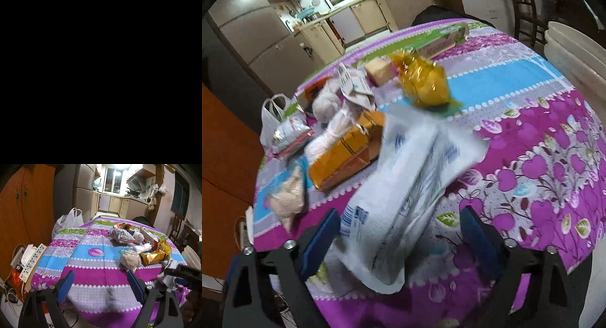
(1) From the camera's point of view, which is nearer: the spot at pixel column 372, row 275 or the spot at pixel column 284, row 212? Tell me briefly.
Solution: The spot at pixel column 372, row 275 is the nearer one.
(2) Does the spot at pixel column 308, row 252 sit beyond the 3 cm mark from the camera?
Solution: yep
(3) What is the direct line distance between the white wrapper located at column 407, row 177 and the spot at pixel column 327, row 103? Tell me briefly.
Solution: approx 16.1 cm
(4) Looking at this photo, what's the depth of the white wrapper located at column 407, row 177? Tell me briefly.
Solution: It's about 10.2 cm away.
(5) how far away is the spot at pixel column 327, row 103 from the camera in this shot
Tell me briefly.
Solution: 19.0 cm or so.
